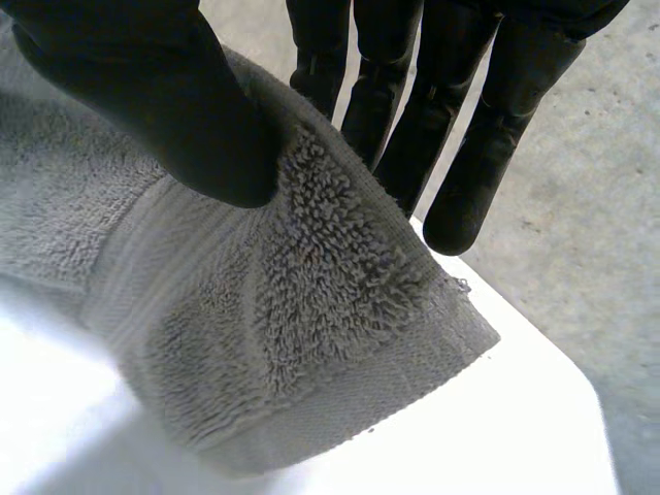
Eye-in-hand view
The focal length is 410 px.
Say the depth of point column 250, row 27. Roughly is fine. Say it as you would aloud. Seventy-one centimetres
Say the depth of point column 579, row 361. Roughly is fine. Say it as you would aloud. Sixty-two centimetres
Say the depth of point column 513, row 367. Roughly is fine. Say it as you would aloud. Fifty-four centimetres
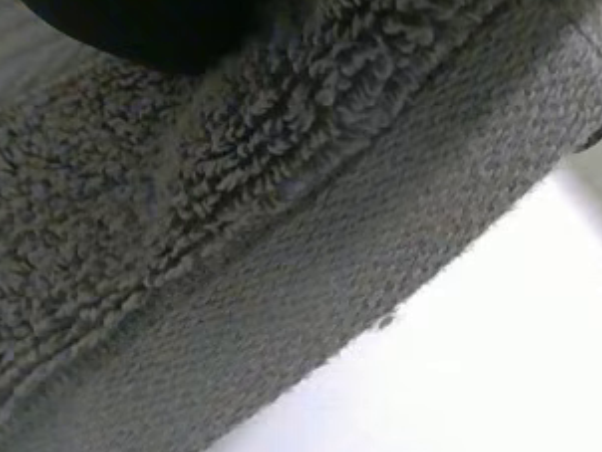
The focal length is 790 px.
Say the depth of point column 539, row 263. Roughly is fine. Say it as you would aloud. Fifty-six centimetres
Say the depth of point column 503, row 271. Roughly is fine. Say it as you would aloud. Fifty-three centimetres
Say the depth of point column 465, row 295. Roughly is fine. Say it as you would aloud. Fifty-one centimetres
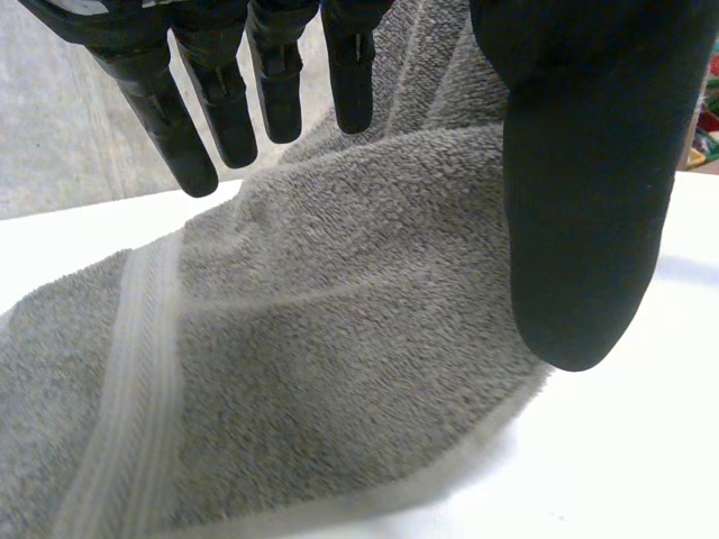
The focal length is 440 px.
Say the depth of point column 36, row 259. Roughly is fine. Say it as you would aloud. Forty-four centimetres
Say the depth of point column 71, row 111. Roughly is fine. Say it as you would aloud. Fifty-eight centimetres
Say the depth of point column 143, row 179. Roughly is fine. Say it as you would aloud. Sixty-six centimetres
